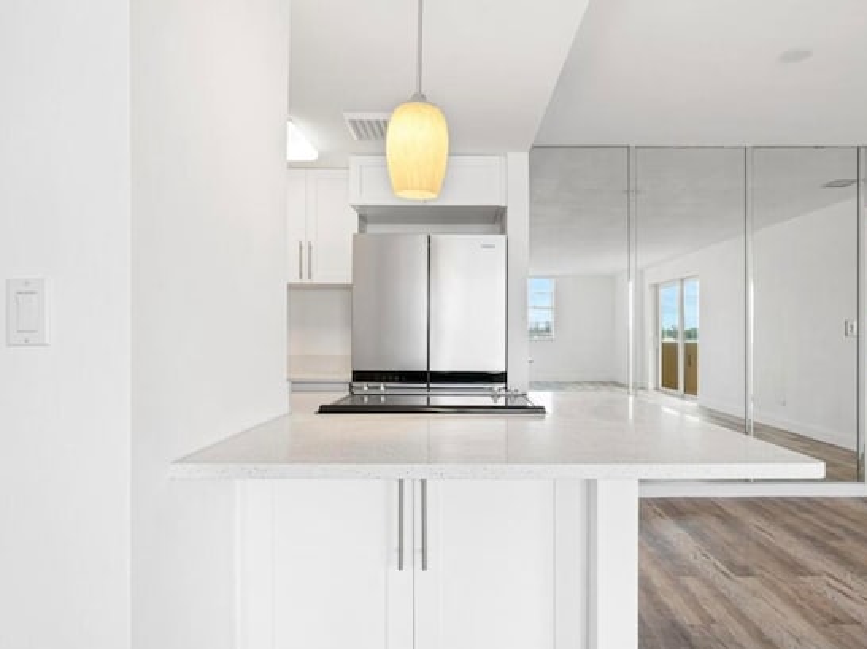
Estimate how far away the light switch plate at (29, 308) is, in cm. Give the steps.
Endpoints: (25, 278), (27, 347)
Real size ≈ 11.7 cm
Apparent size = √((27 - 25)² + (347 - 278)²) = 69 px
Focal length ≈ 620 px
Depth = focal length × real size / apparent size = 620 × 11.7 / 69 = 105.1 cm
